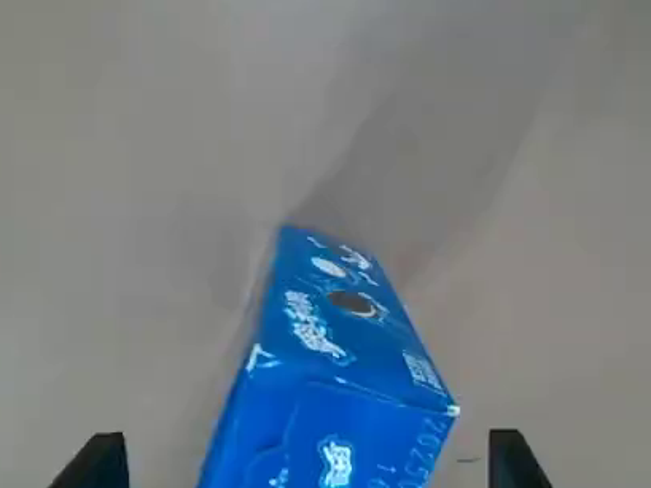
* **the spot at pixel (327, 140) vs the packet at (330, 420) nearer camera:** The packet at (330, 420).
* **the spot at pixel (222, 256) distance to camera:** 32.4 centimetres.
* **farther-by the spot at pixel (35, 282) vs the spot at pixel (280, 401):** 18.1 centimetres.
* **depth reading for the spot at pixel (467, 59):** 30.5 centimetres.
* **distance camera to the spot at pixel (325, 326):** 17.3 centimetres.
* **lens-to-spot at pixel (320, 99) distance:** 30.9 centimetres.
